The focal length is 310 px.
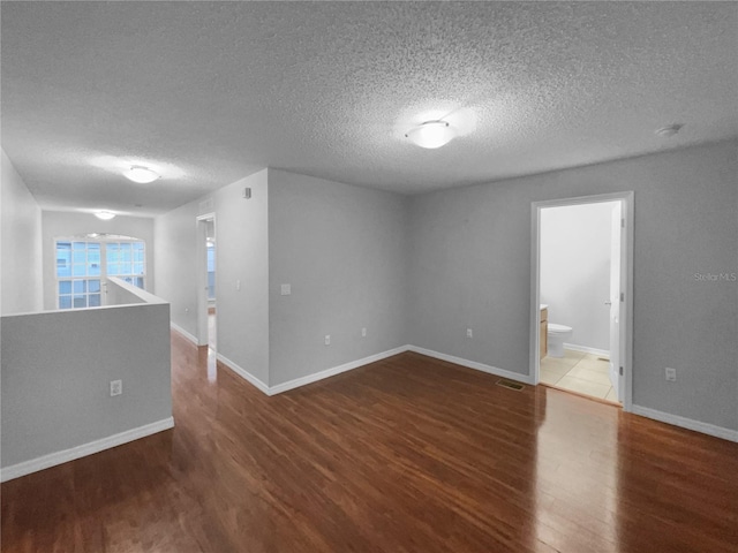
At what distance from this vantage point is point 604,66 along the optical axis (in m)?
1.60

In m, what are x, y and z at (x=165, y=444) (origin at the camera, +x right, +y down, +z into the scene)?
(-1.66, 1.37, 2.57)

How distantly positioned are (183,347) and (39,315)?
3.15 m

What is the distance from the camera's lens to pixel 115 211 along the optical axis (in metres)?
6.67

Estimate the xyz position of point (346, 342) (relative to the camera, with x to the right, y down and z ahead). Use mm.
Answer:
(-302, 890, 4223)

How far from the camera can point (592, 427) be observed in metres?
2.79

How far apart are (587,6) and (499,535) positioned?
8.18ft

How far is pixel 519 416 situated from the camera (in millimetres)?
2986

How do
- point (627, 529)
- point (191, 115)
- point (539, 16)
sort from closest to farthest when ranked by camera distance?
point (539, 16)
point (627, 529)
point (191, 115)

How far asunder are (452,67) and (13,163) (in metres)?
4.30

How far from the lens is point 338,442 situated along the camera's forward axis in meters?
2.57

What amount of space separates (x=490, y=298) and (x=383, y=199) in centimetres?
206

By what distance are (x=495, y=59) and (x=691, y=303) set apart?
2.85m

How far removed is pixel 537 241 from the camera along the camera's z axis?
12.0ft

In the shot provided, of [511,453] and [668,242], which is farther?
[668,242]

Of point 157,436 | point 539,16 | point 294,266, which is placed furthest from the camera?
point 294,266

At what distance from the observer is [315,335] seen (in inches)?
152

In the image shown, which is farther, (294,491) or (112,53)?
(294,491)

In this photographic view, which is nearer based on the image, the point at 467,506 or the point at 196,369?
the point at 467,506

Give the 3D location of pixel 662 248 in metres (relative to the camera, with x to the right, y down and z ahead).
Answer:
(2.69, -0.26, 2.89)

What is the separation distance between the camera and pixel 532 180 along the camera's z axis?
3.68m

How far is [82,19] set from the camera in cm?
127

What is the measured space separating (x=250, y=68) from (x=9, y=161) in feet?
10.6
